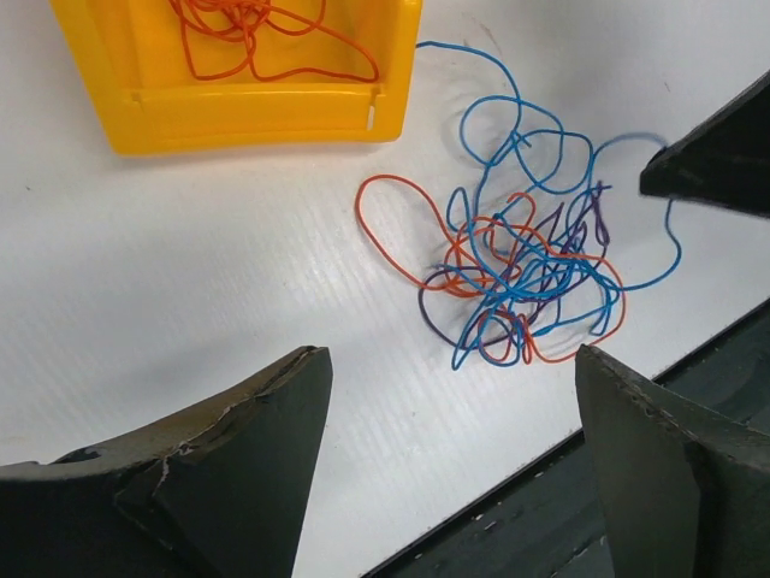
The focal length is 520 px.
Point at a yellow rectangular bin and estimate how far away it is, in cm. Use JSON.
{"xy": [214, 72], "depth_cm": 23.7}
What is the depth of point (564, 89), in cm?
31.0
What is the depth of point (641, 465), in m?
0.097
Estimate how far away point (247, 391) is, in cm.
10.5
